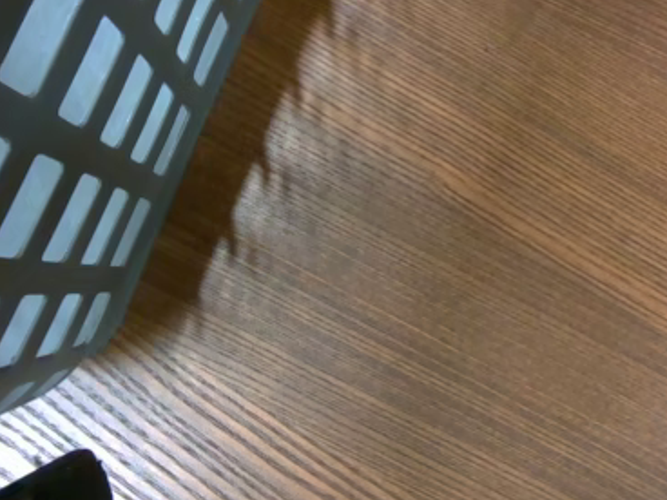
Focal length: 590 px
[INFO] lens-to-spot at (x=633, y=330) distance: 242 millimetres.
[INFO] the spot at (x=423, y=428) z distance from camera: 250 millimetres.
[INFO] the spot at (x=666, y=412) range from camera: 236 millimetres.
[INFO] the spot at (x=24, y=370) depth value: 202 millimetres.
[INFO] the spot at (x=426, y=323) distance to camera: 254 millimetres.
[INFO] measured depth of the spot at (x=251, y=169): 272 millimetres.
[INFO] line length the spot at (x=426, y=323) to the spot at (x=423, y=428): 46 millimetres.
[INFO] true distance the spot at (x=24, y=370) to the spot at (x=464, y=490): 173 millimetres.
